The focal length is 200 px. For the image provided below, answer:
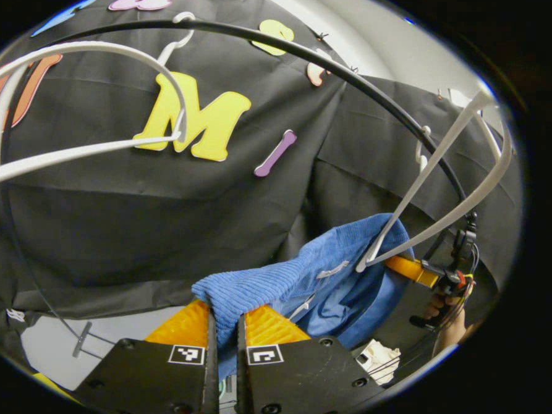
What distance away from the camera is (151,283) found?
0.764 m

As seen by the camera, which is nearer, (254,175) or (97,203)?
(97,203)

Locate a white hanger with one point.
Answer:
(442,186)

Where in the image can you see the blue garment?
[322,278]

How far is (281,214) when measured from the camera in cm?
106.6

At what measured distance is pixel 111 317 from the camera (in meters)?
0.635

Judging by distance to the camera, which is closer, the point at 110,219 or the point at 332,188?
the point at 110,219

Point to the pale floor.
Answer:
(124, 334)

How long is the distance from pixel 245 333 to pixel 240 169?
2.353ft

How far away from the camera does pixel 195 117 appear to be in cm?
50.8

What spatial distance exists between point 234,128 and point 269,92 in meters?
0.224

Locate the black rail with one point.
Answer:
(329, 66)

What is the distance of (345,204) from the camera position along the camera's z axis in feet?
3.154

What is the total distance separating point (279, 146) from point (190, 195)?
44.1 cm

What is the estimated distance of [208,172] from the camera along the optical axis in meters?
0.661

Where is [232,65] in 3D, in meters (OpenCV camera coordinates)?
(-0.100, -0.517, 0.473)

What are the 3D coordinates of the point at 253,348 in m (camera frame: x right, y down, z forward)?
(-0.005, 0.075, 0.070)

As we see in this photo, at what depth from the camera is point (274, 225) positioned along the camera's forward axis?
3.537 feet

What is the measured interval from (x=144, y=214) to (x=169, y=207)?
9.6cm

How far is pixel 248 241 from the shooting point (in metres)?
1.025
